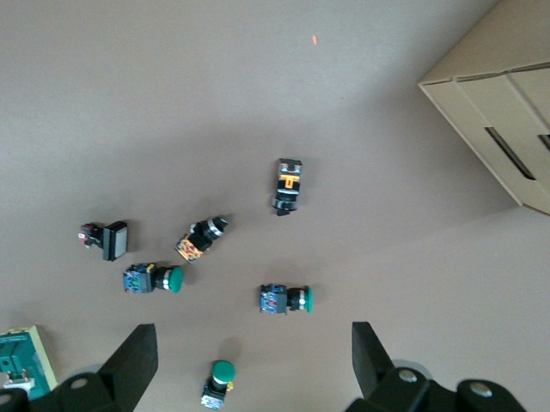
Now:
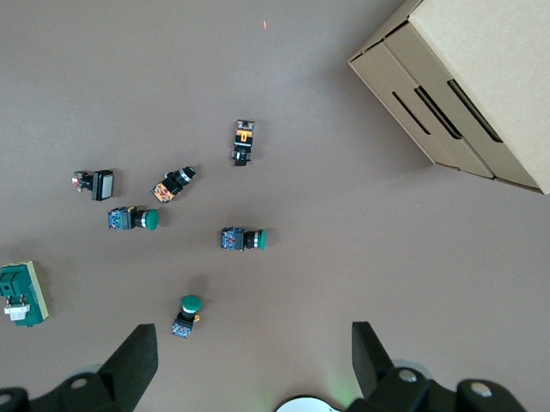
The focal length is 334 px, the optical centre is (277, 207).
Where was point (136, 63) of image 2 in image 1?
[152, 93]
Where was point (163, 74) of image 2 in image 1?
[186, 105]
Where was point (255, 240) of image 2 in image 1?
[301, 302]
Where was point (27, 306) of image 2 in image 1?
[32, 381]
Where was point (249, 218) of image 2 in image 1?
[293, 273]
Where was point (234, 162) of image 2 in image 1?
[275, 211]
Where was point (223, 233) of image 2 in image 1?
[262, 294]
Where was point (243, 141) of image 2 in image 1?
[288, 187]
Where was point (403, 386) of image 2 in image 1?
on the gripper
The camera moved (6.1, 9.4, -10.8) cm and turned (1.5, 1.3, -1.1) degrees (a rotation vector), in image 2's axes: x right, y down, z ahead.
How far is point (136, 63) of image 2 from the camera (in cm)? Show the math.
Same point in image 1: (152, 93)
Lens distortion: small
With the camera's turn undone = (152, 93) rotated by (-1.5, -1.3, 1.1) degrees = (147, 99)
Shift in y = 99 - 63 = 36 px
Pixels from centre = 99 - 207 = -108 px
Depth = (focal length * move down - pixels from centre * move ahead) / shift = (334 * 9.4 - (-108) * (-10.8)) / 36 = (3139.6 - 1166.4) / 36 = 1973.2 / 36 = 54.8 cm
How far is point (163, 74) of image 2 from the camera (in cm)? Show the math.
Same point in image 1: (186, 105)
Lens distortion: small
With the camera's turn undone = (186, 105) rotated by (-1.5, -1.3, 1.1) degrees = (180, 112)
Shift in y = 112 - 74 = 38 px
Pixels from centre = 112 - 207 = -95 px
Depth = (focal length * move down - pixels from centre * move ahead) / shift = (334 * 9.4 - (-95) * (-10.8)) / 38 = (3139.6 - 1026) / 38 = 2113.6 / 38 = 55.6 cm
